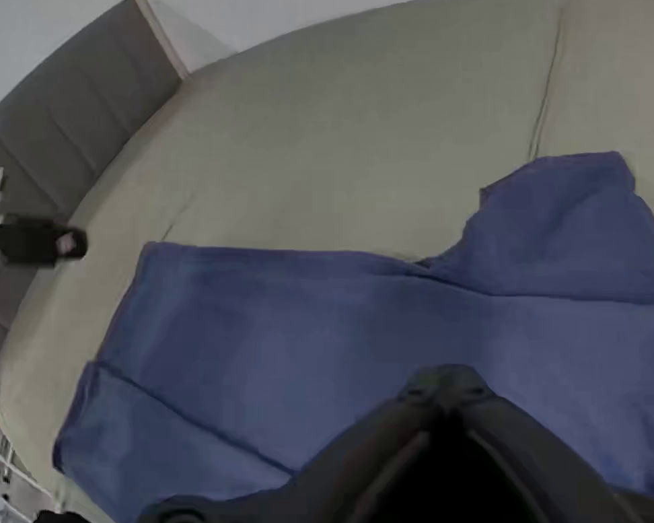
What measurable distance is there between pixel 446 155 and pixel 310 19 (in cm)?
80.5

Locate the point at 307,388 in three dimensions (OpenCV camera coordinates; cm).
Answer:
(-1.9, 9.7, 28.8)

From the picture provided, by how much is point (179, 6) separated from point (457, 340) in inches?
51.17

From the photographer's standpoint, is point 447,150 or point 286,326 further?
point 447,150

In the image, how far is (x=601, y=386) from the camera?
0.655 ft

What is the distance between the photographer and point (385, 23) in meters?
0.76

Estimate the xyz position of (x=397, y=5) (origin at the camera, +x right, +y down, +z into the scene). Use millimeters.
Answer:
(145, -649, 815)

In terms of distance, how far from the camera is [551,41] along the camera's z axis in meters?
0.46

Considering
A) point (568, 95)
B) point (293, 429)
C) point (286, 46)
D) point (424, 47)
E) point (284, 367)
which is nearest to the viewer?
point (293, 429)

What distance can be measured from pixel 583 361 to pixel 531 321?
49mm

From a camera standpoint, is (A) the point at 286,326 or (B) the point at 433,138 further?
(B) the point at 433,138

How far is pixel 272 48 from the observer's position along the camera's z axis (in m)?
0.96

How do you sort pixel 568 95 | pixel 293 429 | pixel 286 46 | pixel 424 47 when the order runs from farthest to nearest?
1. pixel 286 46
2. pixel 424 47
3. pixel 568 95
4. pixel 293 429

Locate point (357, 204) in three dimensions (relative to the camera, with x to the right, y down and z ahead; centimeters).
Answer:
(3.3, -6.3, 42.4)

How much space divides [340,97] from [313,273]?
36.2 cm

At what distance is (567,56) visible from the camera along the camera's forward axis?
16.68 inches

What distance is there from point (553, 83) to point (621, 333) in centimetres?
36.1

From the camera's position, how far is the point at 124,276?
57.6 centimetres

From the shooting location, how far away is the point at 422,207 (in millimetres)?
378

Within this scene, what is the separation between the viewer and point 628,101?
1.078 ft

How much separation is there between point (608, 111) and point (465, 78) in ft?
0.72

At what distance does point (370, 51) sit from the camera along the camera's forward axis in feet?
2.22

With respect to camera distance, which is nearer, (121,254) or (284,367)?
(284,367)
